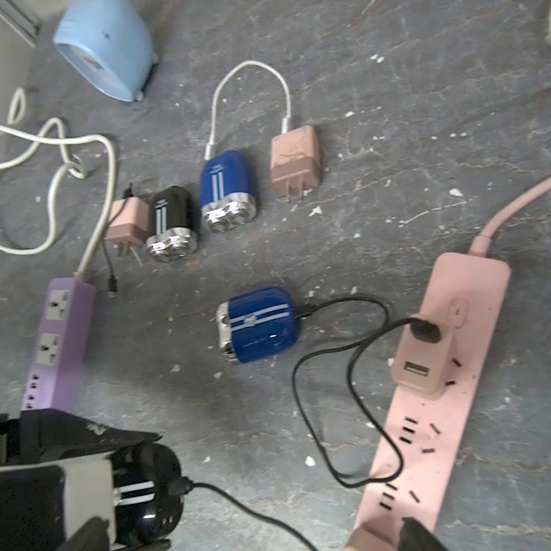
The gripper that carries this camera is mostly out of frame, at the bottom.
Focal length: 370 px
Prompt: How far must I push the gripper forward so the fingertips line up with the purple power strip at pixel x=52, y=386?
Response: The purple power strip at pixel x=52, y=386 is 27.3 centimeters ahead.

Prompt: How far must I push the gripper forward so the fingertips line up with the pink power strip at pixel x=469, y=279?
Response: The pink power strip at pixel x=469, y=279 is 17.1 centimeters ahead.

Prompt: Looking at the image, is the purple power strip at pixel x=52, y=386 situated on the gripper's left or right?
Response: Looks like left.

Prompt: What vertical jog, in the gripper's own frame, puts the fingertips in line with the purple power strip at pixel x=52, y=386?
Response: The up/down offset of the purple power strip at pixel x=52, y=386 from the tool axis, in the gripper frame, is 15.2 centimeters down.

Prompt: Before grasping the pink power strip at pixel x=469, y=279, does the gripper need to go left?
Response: no

